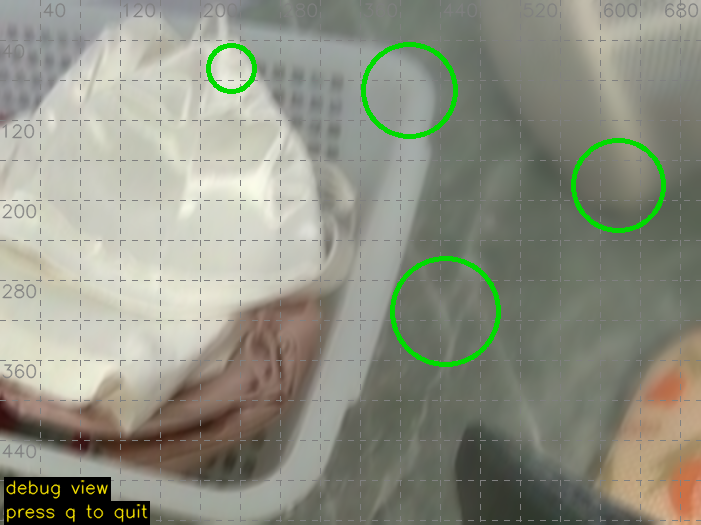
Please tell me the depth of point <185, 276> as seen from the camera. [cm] Point <185, 276> sits about 45.9 cm away.
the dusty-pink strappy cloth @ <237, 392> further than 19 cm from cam yes
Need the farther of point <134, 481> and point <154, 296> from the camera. Point <154, 296>, by depth.
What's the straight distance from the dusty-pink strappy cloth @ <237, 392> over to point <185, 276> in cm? It's about 6.9 cm.
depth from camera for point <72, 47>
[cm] Its depth is about 52.5 cm.
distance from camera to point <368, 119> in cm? Roughly 50.5 cm from the viewpoint.
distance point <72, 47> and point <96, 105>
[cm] That's roughly 8.0 cm.
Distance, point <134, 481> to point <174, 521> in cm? The distance is about 10.9 cm.
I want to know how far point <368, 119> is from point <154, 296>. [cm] I'd say 14.6 cm.
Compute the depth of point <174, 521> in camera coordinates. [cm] I'd estimate 44.5 cm.
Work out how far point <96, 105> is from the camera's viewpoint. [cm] Somewhere near 46.4 cm.
